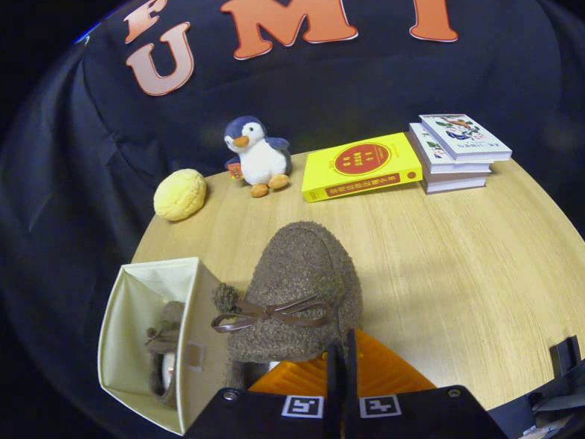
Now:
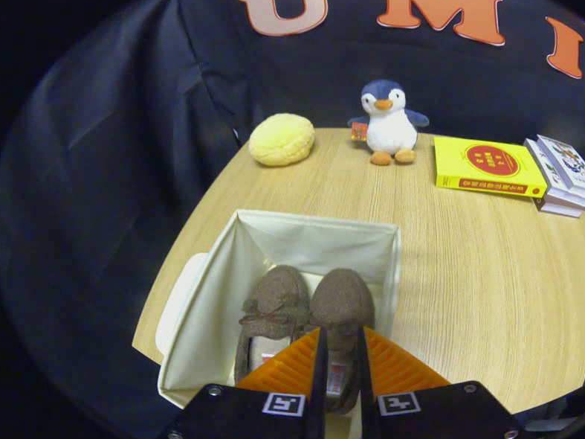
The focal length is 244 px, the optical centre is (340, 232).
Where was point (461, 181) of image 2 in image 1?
[328, 191]
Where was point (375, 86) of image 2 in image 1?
[232, 126]
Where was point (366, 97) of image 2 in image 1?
[226, 139]
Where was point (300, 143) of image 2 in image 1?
[189, 195]
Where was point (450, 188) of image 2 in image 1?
[321, 200]
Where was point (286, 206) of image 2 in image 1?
[186, 252]
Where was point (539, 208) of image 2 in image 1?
[426, 191]
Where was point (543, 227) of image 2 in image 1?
[433, 210]
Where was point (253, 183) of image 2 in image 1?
[165, 238]
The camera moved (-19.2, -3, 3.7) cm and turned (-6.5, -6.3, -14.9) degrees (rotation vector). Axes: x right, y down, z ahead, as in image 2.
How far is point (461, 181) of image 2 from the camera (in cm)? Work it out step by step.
Match in image 1: (328, 191)
Lens distortion: too large to triangulate
Estimated depth ~ 45.9 cm
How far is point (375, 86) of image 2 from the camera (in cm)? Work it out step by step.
Match in image 1: (232, 126)
Lens distortion: too large to triangulate
Estimated depth ~ 42.8 cm
